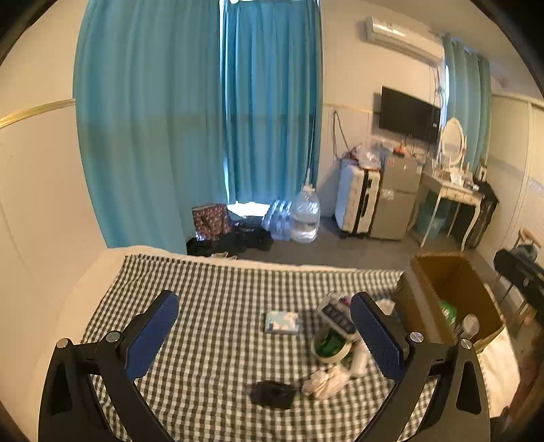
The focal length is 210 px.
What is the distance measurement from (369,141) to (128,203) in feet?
6.505

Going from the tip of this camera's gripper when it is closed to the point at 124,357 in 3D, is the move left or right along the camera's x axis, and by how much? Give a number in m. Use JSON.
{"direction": "left", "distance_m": 0.051}

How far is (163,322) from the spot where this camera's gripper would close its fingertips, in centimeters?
6.6

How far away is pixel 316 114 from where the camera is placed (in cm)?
166.0

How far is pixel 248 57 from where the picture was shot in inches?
57.91

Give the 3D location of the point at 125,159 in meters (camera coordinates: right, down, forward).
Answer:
(-0.598, -0.320, 0.720)

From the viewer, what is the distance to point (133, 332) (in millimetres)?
67

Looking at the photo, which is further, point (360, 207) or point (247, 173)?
point (247, 173)

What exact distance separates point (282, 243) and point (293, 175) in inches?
28.93

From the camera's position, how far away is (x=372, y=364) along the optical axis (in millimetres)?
330

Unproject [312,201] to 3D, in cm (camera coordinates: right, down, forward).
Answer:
(37.8, -24.5, 157.6)

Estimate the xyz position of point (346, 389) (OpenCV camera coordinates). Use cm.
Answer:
(15.9, 29.8, 29.4)

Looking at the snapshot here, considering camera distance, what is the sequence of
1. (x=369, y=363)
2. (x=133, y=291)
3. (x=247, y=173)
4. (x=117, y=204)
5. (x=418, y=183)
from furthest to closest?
(x=247, y=173), (x=418, y=183), (x=117, y=204), (x=133, y=291), (x=369, y=363)

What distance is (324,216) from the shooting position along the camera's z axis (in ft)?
7.001

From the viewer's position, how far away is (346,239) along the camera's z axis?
1784mm

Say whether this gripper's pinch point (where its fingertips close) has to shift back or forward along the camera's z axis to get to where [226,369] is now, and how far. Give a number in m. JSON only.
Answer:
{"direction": "forward", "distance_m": 0.209}

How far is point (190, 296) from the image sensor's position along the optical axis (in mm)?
486

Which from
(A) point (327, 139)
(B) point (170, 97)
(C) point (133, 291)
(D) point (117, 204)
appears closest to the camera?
(C) point (133, 291)

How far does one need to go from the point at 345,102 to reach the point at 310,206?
1.064 meters

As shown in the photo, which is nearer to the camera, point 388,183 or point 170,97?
point 170,97

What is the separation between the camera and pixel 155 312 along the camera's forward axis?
0.081 m

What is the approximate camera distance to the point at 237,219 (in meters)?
1.945

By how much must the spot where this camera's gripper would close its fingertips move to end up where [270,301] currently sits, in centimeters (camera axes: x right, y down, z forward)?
(1.6, 13.0, 35.8)

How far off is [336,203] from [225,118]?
1.354m

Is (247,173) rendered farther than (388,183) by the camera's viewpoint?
Yes

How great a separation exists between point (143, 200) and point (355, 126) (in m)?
1.826

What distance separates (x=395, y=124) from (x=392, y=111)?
4.92 inches
